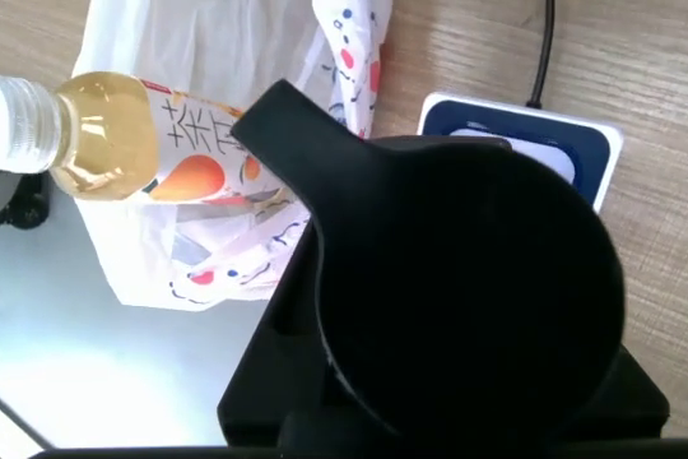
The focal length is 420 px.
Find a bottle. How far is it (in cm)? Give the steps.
Pixel: (133, 142)
Edges: (121, 199), (127, 76)
Span in pixels = sqrt((127 - 121)^2 + (199 - 76)^2) = 123 px
True span: about 6.4 cm
Distance = focal length * true span / span in pixels = 420 * 6.4 / 123 = 21.9 cm
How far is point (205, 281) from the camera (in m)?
0.246
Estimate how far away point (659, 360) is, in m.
0.236
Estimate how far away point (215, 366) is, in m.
1.297
